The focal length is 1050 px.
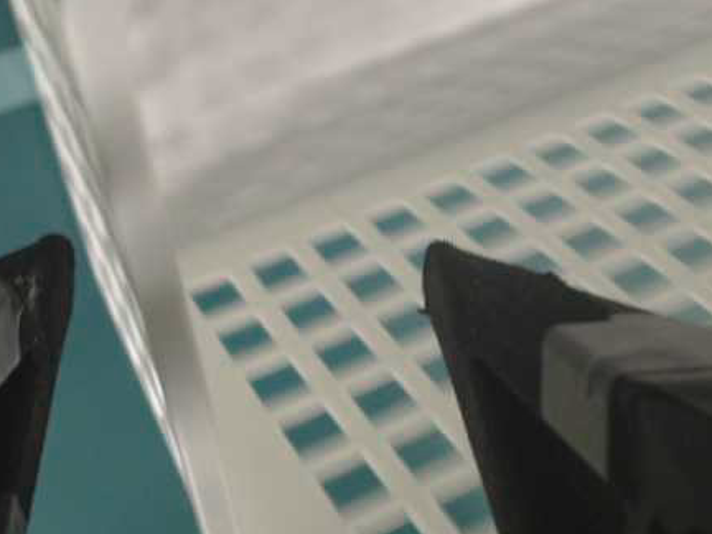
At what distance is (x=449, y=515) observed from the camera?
19.3 centimetres

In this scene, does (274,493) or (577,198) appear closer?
(274,493)

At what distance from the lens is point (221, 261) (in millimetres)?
248

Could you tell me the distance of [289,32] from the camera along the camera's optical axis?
0.238 m

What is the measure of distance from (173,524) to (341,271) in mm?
107

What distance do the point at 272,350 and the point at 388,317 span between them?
0.027 m

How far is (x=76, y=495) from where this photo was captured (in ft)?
0.920

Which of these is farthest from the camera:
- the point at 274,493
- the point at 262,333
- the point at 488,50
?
the point at 488,50

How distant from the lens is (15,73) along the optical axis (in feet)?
0.700

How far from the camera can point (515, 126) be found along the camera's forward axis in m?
0.281

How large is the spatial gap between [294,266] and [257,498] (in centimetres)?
6.5

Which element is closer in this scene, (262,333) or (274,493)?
(274,493)

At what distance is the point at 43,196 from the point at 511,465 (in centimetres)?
13.5

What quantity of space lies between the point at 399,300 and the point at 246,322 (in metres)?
0.034

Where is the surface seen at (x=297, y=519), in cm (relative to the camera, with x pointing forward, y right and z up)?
(19.5, -1.1, -4.6)

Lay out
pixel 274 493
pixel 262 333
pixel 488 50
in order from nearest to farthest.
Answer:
1. pixel 274 493
2. pixel 262 333
3. pixel 488 50

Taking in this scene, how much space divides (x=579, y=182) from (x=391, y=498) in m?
0.103

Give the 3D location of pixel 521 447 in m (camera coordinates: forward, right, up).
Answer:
(0.136, 0.021, -0.023)

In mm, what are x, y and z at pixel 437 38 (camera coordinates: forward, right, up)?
(259, 20, 56)

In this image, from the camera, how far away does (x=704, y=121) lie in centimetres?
27.5

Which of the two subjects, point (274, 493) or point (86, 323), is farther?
point (86, 323)

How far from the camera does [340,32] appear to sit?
244 millimetres

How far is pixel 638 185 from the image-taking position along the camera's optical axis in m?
0.259
